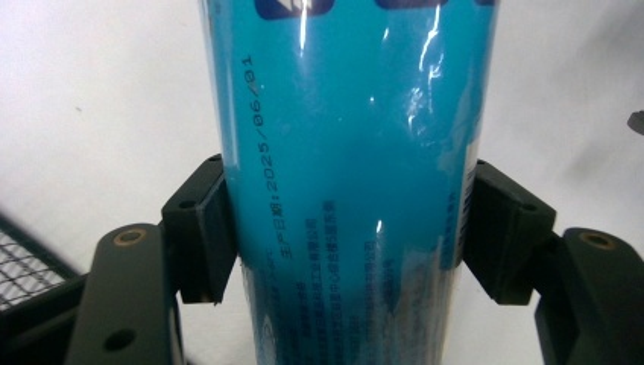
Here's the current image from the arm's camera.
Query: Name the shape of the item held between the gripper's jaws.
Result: Roughly cylindrical
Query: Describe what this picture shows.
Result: A black gripper holds a shiny blue cylindrical package with printed Chinese text and a date over a pale surface, with part of a dark mesh object at the left edge.
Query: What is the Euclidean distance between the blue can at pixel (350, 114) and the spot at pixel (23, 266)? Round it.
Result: ~11 inches
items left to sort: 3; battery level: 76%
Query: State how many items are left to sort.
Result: 3 items
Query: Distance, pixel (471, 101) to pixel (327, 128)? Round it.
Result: They're about 1 inch apart.
